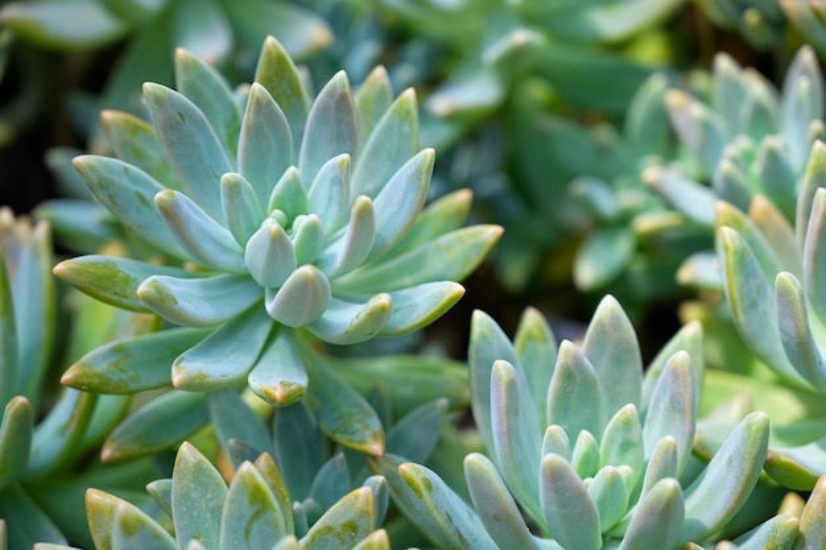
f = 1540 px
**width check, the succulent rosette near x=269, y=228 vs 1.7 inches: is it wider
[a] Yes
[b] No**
a

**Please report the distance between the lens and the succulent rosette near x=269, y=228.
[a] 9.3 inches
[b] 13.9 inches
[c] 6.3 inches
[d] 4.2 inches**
b

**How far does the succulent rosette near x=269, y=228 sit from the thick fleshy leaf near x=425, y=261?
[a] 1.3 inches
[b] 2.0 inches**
b

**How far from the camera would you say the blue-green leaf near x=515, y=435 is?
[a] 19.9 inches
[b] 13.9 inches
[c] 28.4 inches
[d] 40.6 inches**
b

